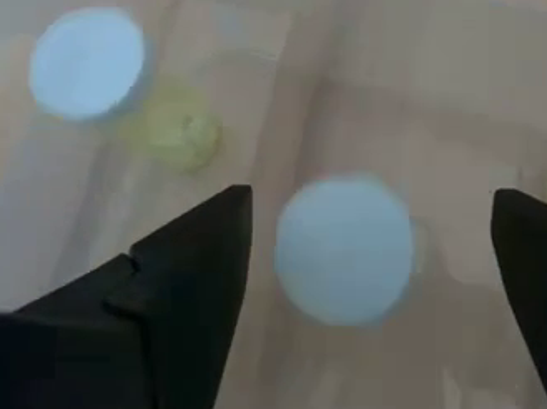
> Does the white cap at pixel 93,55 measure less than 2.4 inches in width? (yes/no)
yes
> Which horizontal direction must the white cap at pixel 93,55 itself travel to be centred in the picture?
right
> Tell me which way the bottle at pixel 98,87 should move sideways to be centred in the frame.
right
